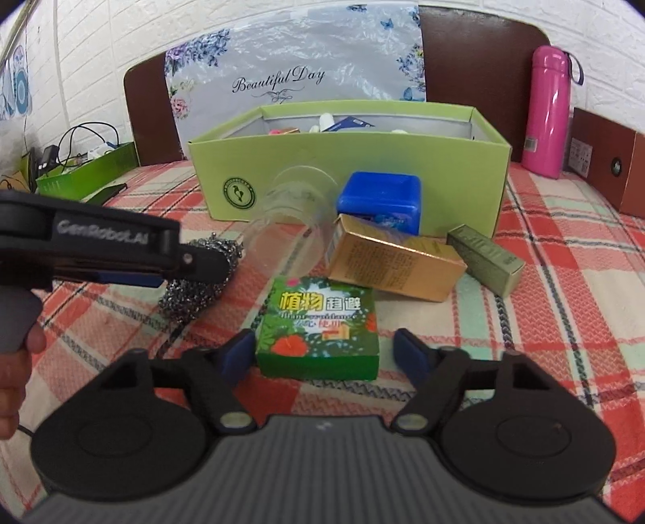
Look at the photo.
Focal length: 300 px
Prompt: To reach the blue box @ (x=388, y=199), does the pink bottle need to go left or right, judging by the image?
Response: Left

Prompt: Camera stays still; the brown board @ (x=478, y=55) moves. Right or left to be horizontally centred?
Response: Left

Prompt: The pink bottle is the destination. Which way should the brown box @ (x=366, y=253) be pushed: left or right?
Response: Right

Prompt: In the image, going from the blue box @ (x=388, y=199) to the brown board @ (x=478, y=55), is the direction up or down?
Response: Up

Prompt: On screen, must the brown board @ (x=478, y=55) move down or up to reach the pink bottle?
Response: Down

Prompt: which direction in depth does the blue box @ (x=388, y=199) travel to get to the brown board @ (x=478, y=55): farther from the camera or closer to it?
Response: Farther

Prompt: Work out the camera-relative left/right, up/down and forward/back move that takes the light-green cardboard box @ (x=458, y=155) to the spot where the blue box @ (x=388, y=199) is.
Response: 2.2 inches left / 1.5 inches down / 0.3 inches back

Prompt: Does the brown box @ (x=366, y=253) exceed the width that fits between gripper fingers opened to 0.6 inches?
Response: Yes

